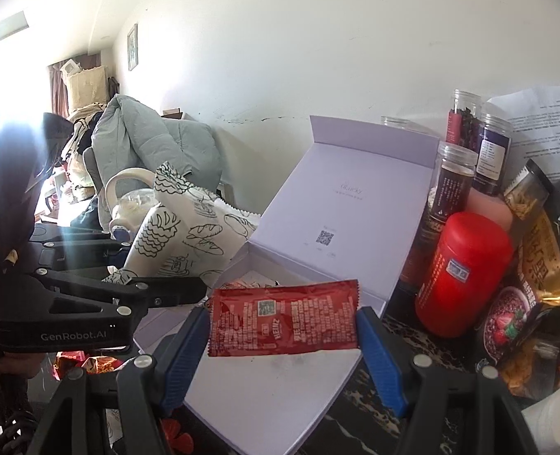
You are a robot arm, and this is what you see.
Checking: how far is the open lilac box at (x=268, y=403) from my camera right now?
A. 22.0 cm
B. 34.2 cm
A
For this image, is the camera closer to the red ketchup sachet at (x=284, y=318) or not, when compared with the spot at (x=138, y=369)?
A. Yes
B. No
B
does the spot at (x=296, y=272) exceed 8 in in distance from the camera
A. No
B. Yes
B
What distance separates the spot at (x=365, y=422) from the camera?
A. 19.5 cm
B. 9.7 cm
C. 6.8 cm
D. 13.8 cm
A
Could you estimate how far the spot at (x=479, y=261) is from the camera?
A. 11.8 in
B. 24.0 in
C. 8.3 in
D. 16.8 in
C
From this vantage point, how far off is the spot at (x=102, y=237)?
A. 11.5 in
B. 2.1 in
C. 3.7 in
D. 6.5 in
D
